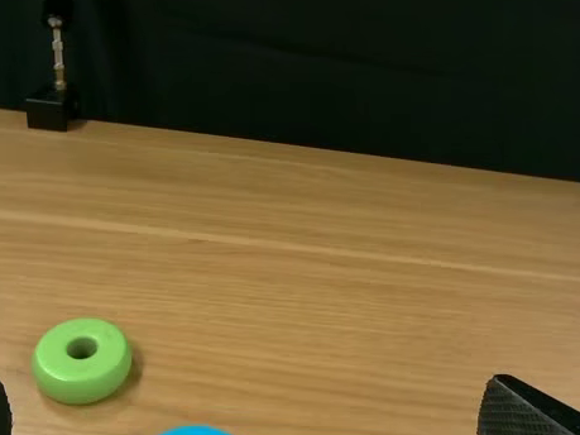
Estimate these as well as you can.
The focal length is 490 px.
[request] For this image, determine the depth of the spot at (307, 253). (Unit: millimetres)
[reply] 419 mm.
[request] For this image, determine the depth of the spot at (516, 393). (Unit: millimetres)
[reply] 86 mm.
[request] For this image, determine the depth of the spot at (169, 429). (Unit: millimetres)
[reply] 251 mm.
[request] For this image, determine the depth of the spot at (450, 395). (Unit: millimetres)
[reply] 312 mm.
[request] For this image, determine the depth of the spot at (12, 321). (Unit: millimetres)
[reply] 293 mm.
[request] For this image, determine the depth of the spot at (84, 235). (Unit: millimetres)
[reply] 383 mm.
